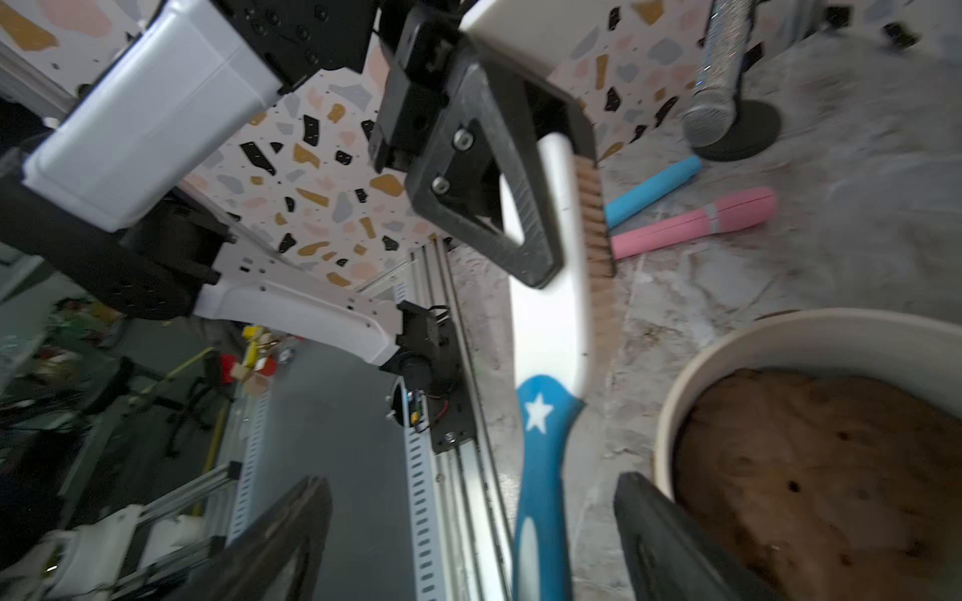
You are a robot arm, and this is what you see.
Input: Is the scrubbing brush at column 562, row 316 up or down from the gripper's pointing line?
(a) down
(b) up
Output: (b)
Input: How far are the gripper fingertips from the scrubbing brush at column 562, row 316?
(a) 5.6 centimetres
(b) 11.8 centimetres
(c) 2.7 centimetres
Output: (a)
